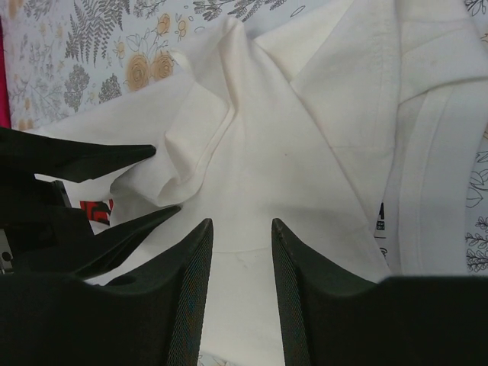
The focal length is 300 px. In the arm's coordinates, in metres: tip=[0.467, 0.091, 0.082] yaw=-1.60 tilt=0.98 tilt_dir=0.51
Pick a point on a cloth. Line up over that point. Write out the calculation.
Cloth: at (275, 126)
Spot straight below the gripper: (300, 209)
Offset right in the image ≈ -0.020 m
Offset up in the image ≈ 0.055 m
Image right, in the arm's axes = (cos(yaw), sin(yaw)) = (cos(-1.60), sin(-1.60)) = (-0.029, -1.000)
Image up, in the arm's axes = (-sin(yaw), cos(yaw)) = (1.000, -0.029)
Move = offset right × image right + offset up × image up = -0.020 × (-0.029, -1.000) + 0.055 × (1.000, -0.029) = (0.056, 0.018) m
Goal = tip + move = (0.467, 0.091) + (0.056, 0.018) = (0.523, 0.109) m
Length of the move = √(0.056² + 0.018²) = 0.059 m
Lined up before moving (within 0.02 m)? 0.059 ≥ 0.02, so no
